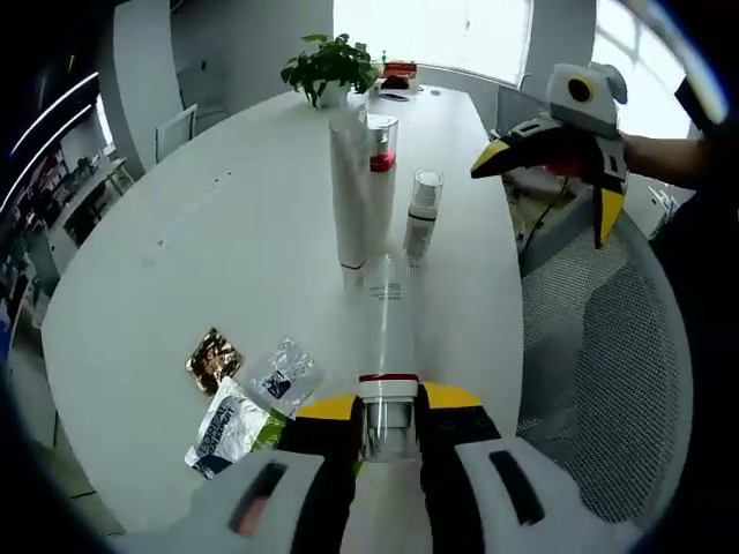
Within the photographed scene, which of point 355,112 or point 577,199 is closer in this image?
point 355,112

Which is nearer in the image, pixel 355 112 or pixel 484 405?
pixel 355 112

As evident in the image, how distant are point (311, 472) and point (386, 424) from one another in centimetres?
4.9

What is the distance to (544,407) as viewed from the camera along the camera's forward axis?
0.609 feet

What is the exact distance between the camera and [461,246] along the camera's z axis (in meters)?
0.329

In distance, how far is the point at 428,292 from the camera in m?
0.281

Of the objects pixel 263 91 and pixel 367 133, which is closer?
pixel 367 133

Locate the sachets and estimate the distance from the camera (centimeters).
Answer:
[245, 402], 19.3 centimeters

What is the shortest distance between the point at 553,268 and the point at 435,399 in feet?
0.945

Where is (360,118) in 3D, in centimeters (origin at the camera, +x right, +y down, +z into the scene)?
(-1.1, -12.0, 15.7)

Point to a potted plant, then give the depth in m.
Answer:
[329, 69], 0.640 m

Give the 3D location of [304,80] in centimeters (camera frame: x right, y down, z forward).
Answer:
(-27.7, -76.6, 69.4)

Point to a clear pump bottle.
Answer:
[387,346]

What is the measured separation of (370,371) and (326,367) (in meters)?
0.136

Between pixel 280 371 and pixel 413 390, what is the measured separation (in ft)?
0.551

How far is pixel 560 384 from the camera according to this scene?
0.608ft

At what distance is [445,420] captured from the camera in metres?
0.075

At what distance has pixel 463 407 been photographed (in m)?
0.081

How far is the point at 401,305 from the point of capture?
126mm

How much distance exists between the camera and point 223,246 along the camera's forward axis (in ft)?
1.053
